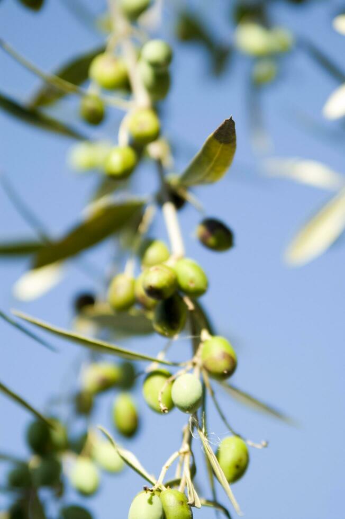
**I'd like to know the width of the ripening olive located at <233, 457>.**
0.011 m

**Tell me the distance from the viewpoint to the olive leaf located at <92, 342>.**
0.399 m

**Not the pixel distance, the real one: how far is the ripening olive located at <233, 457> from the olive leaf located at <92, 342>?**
0.061 m

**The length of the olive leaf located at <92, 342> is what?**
0.059 m

